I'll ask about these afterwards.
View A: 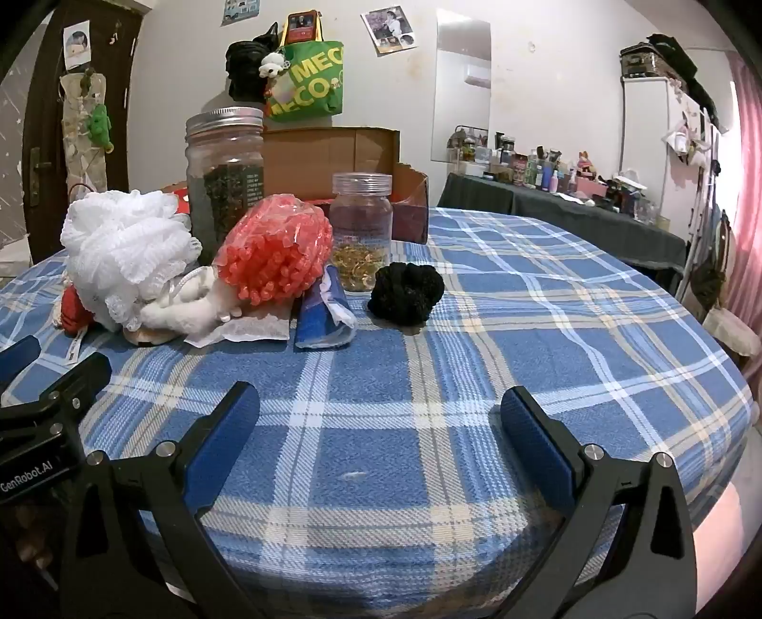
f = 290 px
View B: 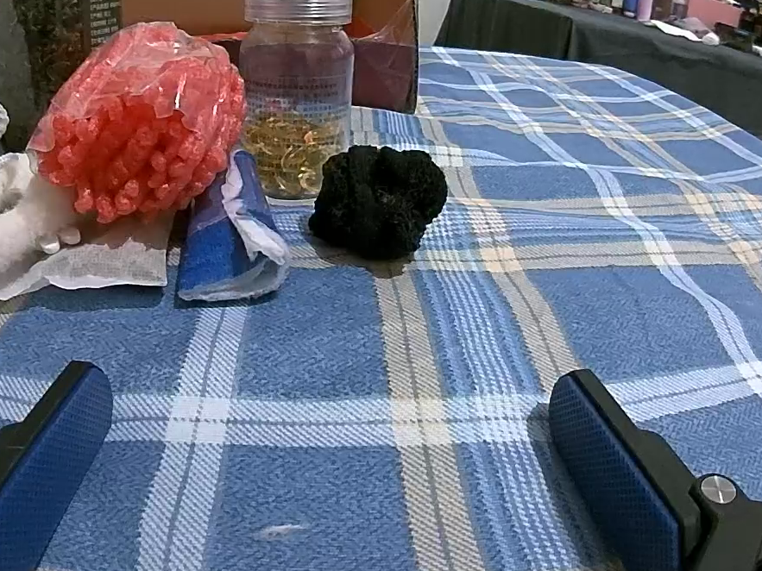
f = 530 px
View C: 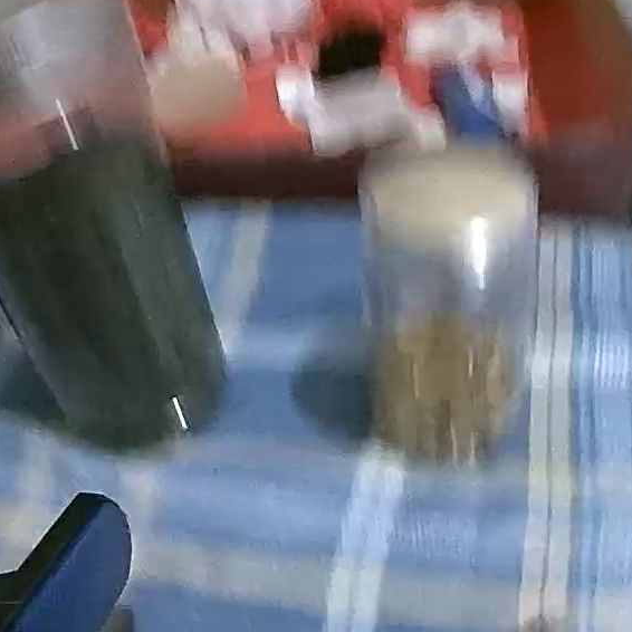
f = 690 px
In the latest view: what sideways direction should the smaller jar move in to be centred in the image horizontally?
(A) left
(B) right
A
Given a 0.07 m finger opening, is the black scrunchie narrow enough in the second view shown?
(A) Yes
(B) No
A
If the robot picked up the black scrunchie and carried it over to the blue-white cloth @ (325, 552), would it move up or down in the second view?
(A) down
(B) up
A
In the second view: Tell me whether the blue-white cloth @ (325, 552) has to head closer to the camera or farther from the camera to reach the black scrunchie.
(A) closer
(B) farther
B
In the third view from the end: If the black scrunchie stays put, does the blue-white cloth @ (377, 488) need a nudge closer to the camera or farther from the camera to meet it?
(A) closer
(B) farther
B
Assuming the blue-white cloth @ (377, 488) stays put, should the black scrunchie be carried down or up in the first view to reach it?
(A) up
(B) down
B
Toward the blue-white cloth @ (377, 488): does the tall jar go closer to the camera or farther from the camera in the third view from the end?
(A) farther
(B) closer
B
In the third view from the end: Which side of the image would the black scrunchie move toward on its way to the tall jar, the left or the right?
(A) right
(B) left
B
